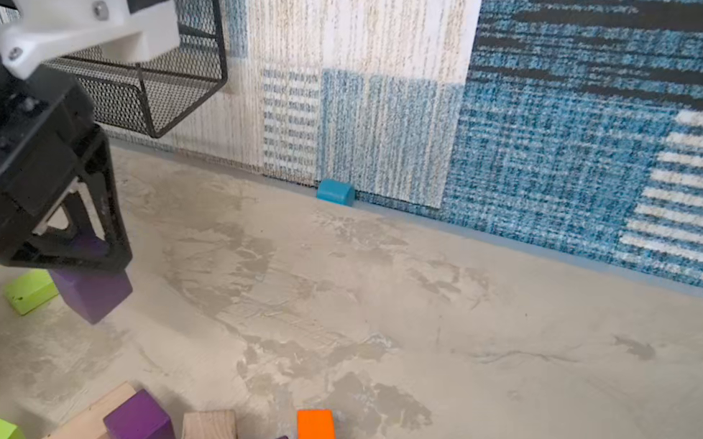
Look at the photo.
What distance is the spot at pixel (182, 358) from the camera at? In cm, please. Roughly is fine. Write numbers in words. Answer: thirty-two centimetres
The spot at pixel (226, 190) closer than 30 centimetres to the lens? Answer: no
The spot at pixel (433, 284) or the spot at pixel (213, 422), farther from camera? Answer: the spot at pixel (433, 284)
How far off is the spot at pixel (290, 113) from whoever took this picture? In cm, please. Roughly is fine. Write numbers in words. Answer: fifty-two centimetres
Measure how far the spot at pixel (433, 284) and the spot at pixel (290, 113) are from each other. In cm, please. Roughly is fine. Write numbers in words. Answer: twenty-three centimetres
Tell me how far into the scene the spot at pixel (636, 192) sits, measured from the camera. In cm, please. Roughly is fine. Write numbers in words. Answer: forty-four centimetres
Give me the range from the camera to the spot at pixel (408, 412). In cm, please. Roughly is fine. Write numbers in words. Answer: thirty-one centimetres
